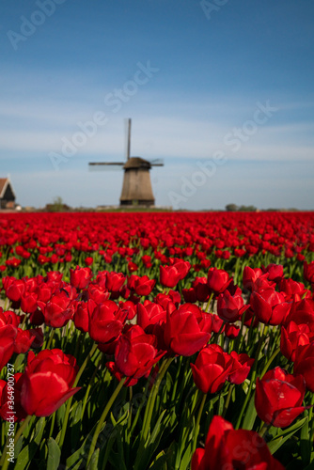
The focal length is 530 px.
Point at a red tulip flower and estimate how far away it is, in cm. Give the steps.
Location: (47, 382)
Edges: (32, 414), (61, 351)
Span in pixels = √((61 − 32)² + (414 − 351)²) = 69 px
True span ≈ 6.7 cm
Distance from the camera = focal length × true span ÷ span in pixels = 530 × 6.7 ÷ 69 = 51.5 cm
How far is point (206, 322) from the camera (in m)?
0.65
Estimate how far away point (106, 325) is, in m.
0.64
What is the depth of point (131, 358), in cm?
57.6
